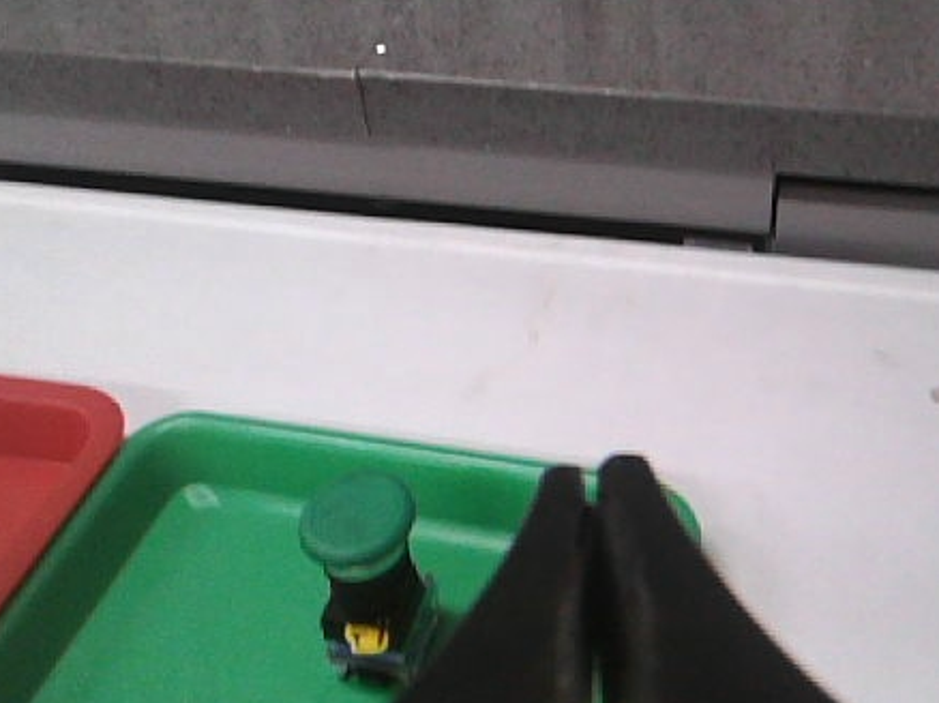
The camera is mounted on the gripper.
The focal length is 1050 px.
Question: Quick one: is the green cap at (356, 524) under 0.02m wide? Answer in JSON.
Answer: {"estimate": false}

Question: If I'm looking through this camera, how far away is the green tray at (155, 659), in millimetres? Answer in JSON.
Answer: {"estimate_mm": 401}

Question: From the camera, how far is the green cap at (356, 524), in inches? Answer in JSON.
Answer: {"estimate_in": 14}

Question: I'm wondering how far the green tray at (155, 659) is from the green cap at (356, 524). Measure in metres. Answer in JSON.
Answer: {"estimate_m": 0.12}

